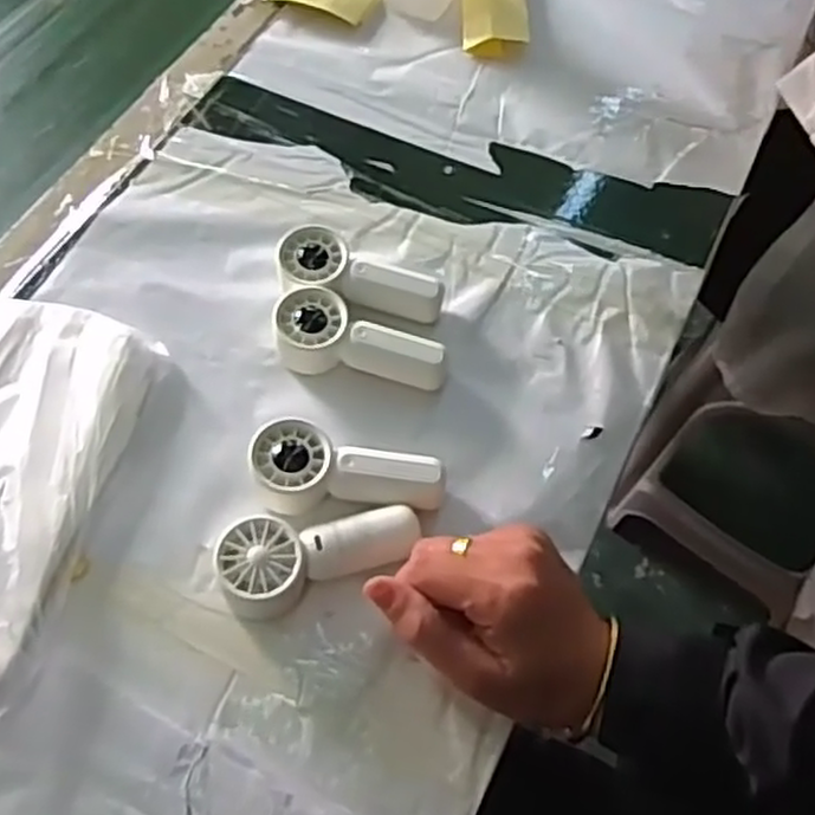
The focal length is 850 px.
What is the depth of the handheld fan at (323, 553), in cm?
46.6
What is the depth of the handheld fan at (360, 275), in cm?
56.0
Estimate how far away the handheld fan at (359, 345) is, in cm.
53.4
